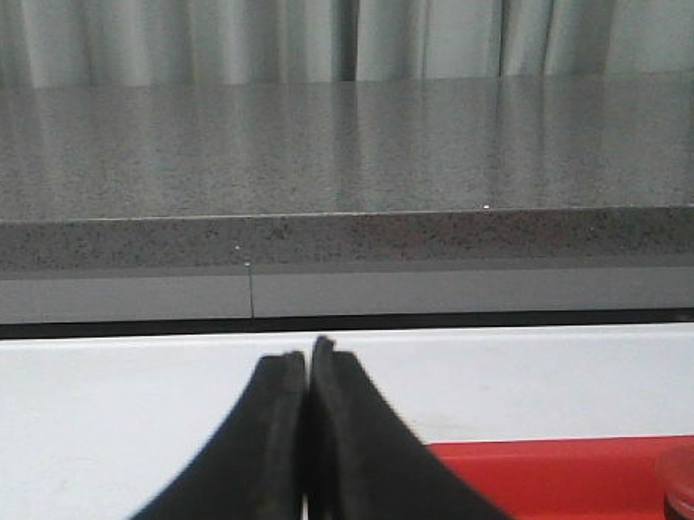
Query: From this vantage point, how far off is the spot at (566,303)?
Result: 59.1 cm.
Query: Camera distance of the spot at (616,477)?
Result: 39.2 cm.
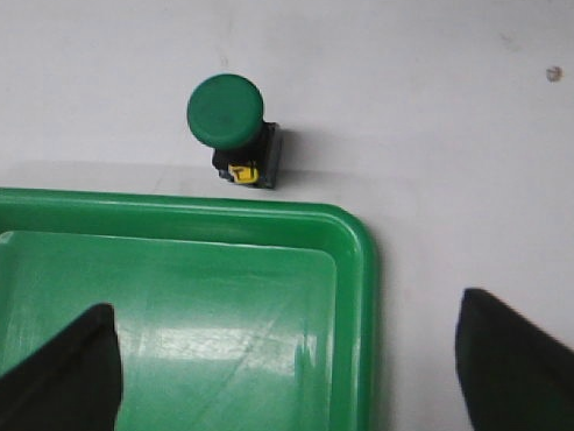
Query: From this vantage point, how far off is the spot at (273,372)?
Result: 31.4 cm.
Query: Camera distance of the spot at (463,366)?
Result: 11.2 cm.
